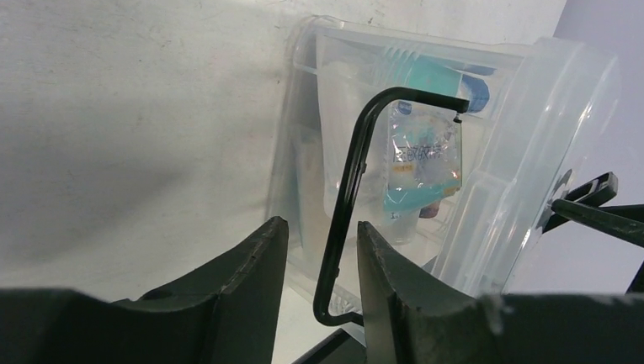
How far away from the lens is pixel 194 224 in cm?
18.1

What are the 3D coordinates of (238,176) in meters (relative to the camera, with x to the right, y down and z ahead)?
(-0.043, -0.003, 0.192)

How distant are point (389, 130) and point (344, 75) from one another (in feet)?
0.12

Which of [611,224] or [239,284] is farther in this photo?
[611,224]

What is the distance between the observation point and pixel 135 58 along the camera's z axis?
5.17 inches

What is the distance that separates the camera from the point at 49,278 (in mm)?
137

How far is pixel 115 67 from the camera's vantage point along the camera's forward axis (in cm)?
12.8

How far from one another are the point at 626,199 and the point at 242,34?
80.5 centimetres

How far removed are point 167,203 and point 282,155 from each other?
2.79 inches

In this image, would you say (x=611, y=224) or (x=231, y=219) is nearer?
(x=611, y=224)

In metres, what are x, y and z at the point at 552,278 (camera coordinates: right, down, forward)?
(0.501, 0.210, 0.766)

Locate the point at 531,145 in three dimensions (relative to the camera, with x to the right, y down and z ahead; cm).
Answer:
(6.9, -1.2, 11.8)

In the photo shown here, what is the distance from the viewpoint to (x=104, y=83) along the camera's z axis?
12.7 cm

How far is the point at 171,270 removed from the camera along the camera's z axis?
0.18m

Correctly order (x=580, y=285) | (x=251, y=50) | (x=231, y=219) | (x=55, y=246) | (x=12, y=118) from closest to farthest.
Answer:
(x=12, y=118) < (x=55, y=246) < (x=251, y=50) < (x=231, y=219) < (x=580, y=285)

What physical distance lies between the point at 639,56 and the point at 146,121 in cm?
83.3

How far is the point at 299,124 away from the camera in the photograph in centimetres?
21.2

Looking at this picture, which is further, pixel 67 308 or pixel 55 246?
pixel 55 246

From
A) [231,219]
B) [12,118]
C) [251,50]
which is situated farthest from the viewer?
[231,219]

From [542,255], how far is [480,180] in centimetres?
79.5

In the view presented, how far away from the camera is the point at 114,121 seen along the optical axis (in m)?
0.13

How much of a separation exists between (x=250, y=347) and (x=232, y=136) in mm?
113

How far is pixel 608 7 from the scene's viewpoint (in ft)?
2.15
